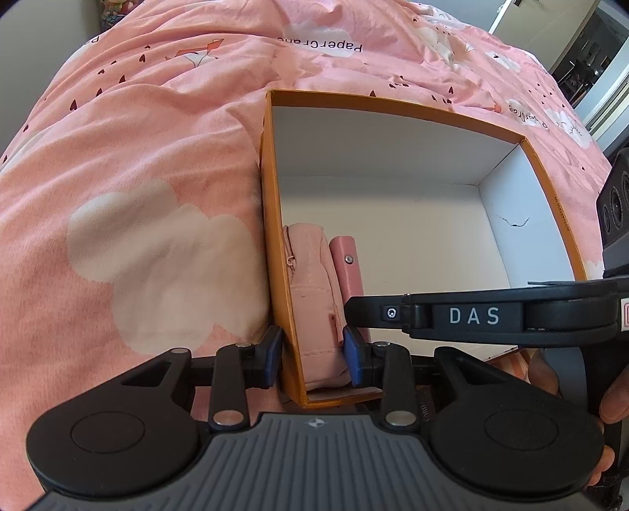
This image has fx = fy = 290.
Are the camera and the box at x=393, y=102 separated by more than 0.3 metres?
no

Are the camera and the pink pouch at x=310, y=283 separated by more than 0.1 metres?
yes

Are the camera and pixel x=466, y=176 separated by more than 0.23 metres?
yes

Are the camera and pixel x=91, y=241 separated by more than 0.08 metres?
yes

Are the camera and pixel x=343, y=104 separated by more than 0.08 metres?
yes

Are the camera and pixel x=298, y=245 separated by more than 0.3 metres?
no

